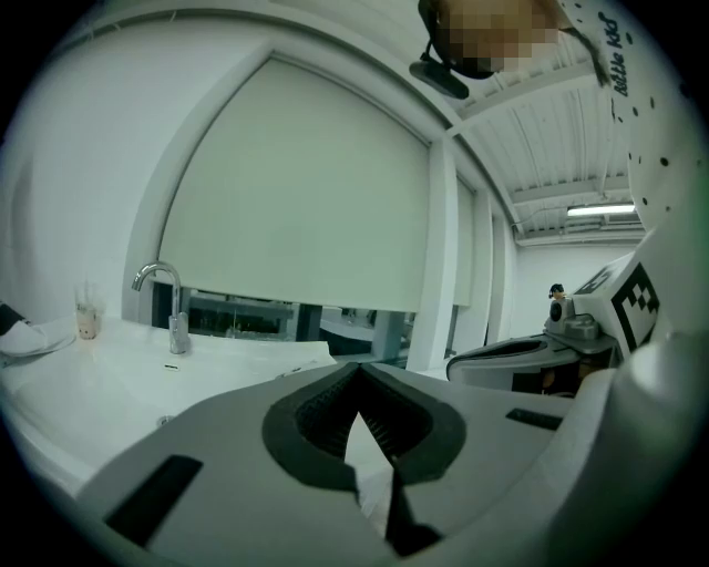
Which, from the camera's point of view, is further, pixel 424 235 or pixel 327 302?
pixel 424 235

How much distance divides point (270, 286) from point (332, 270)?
30.6 centimetres

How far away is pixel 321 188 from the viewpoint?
782 millimetres

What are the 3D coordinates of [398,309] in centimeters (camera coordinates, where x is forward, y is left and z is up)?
(109.4, -27.8, -17.7)

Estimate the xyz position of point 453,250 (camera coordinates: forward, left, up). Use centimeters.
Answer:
(120.4, -76.5, 25.6)

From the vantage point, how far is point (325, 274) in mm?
815

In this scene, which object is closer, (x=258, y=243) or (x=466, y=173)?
(x=258, y=243)

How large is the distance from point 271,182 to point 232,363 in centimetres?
74.8

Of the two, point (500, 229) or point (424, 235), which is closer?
point (424, 235)

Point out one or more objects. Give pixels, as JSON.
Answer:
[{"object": "chrome faucet", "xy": [180, 333]}]

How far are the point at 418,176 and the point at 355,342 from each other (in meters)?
1.597

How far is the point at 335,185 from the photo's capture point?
818 mm

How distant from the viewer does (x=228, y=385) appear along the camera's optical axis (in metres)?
0.310

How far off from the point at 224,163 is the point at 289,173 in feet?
1.013

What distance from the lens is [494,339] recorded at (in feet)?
6.986

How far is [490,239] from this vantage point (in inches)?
66.38

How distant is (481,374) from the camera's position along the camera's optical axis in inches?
4.00

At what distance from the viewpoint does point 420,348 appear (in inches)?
45.76
